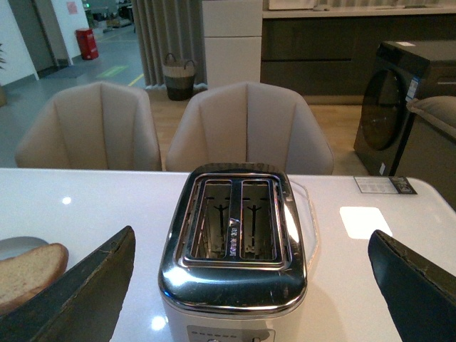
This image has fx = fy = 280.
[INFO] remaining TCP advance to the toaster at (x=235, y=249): 14.9 cm
